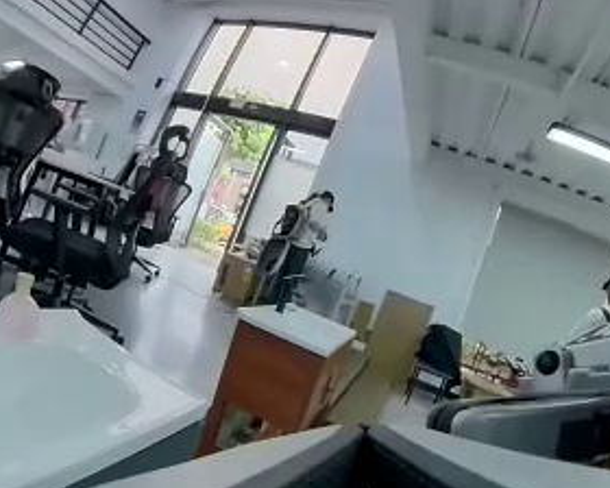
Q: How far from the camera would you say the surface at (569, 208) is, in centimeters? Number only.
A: 331.6
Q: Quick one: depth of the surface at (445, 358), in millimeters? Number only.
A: 3215
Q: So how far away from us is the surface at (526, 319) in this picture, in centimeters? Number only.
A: 339.7
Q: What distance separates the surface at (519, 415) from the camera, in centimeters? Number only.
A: 10.2
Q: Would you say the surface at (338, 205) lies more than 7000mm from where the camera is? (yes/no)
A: No.
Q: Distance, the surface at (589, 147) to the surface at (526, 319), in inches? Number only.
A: 93.8
